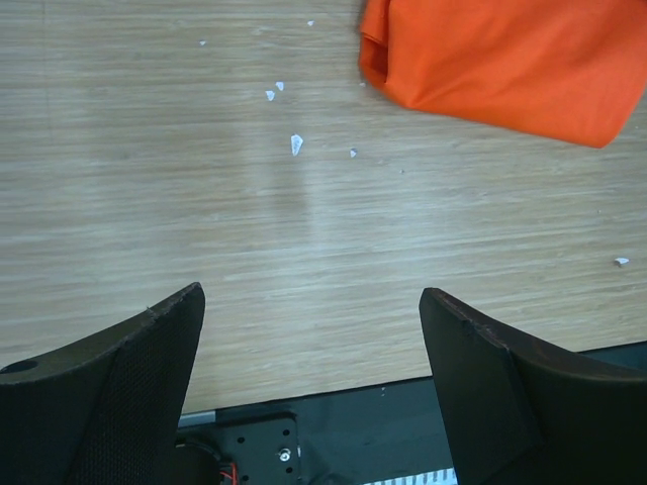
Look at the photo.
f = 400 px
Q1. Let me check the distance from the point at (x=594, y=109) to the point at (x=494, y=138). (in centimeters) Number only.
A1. 8.6

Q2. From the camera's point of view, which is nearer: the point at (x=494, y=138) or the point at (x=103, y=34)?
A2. point at (x=103, y=34)

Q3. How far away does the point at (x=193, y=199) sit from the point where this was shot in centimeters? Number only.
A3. 30.8

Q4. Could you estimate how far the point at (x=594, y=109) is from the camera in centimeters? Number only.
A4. 33.4

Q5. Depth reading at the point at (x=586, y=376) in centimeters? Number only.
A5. 6.3

